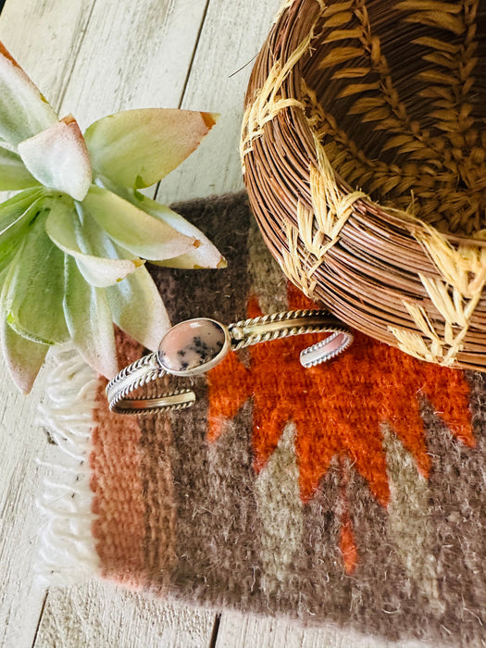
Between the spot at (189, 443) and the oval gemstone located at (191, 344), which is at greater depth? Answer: spot at (189, 443)
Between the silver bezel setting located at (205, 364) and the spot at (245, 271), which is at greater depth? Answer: spot at (245, 271)
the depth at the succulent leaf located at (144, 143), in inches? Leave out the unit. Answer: 9.3
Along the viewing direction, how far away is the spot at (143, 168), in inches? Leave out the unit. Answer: 9.4
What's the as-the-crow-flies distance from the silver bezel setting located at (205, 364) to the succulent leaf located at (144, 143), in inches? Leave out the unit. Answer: 2.4
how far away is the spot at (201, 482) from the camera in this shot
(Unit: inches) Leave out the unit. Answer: 10.3
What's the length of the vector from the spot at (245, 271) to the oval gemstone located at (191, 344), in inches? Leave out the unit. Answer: 2.6
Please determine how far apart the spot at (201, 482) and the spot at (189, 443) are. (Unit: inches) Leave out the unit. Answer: 0.5
